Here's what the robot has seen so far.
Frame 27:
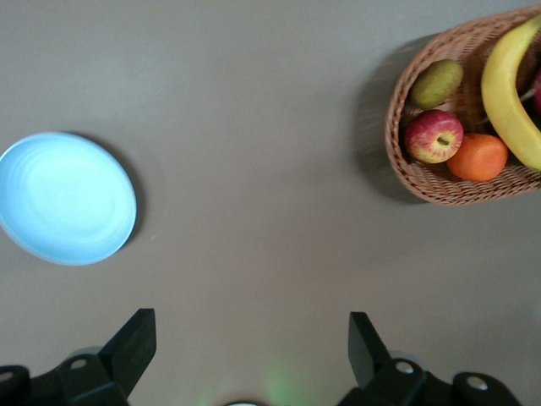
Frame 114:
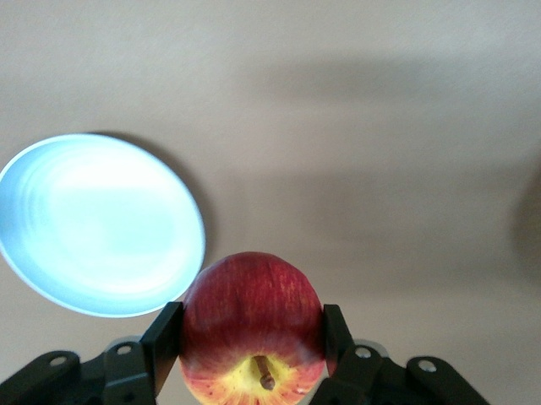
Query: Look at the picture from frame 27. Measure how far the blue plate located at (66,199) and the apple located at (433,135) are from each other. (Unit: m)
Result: 0.533 m
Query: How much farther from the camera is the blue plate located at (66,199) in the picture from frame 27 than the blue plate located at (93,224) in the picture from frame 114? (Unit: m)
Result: 0.156 m
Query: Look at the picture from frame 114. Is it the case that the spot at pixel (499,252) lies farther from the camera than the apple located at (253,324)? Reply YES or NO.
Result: YES
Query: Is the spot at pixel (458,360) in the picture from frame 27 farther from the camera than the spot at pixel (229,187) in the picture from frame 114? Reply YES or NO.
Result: YES
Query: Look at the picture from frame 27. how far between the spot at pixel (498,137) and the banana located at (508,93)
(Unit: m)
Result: 0.060 m
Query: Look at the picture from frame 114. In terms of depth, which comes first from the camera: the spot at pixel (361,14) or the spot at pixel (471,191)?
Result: The spot at pixel (361,14)
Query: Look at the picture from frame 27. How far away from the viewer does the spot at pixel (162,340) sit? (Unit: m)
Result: 0.595 m
